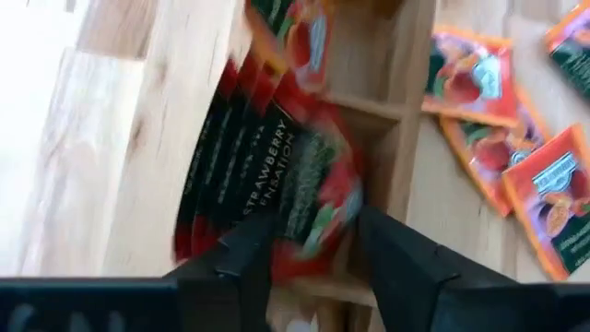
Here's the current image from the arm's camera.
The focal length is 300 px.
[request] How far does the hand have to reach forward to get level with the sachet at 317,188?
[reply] 12 mm
